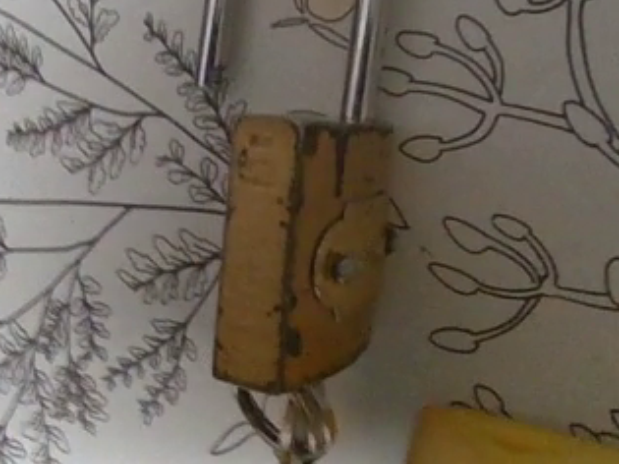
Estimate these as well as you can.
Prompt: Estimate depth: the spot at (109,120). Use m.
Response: Around 0.111 meters.

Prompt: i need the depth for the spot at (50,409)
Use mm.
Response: Close to 121 millimeters.

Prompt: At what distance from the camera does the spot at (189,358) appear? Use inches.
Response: The camera is 4.4 inches from the spot at (189,358).

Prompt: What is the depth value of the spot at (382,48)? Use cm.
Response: Close to 9.6 centimeters.

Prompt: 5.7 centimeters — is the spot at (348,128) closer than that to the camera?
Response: no

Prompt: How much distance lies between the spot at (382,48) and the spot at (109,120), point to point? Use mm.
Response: Estimated: 42 millimeters.

